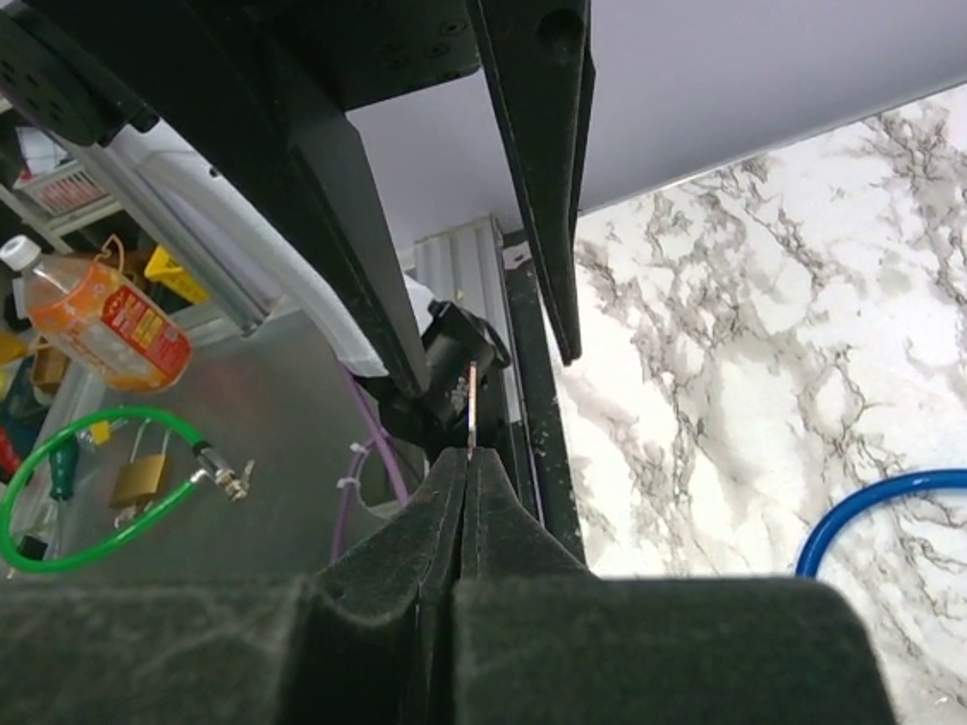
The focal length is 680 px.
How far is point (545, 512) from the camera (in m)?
0.51
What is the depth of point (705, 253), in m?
0.60
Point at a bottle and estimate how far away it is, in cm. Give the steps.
Position in the image: (85, 303)
Opposite edges: (63, 350), (119, 272)
Apparent size = sqrt((119 - 63)^2 + (350 - 272)^2) = 96 px
Physical size: about 9.9 cm
Distance from the camera = focal length * physical size / apparent size = 680 * 9.9 / 96 = 70.1 cm
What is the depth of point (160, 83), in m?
0.11
